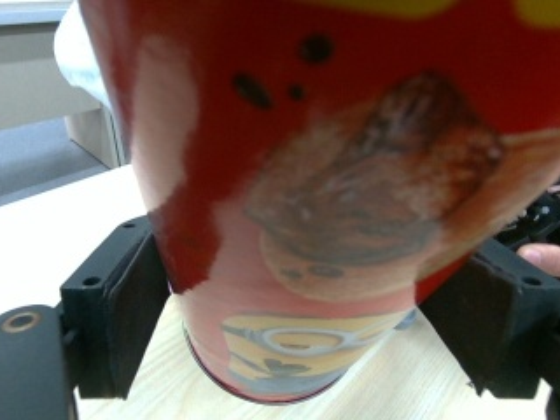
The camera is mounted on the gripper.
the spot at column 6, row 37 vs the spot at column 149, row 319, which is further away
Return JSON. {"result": "spot at column 6, row 37"}
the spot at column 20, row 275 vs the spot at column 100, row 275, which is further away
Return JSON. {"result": "spot at column 20, row 275"}
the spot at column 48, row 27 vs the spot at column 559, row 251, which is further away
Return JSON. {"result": "spot at column 48, row 27"}
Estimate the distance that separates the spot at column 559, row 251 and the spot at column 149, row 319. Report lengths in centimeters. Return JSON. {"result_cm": 28.6}
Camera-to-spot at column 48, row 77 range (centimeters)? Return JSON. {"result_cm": 138.6}
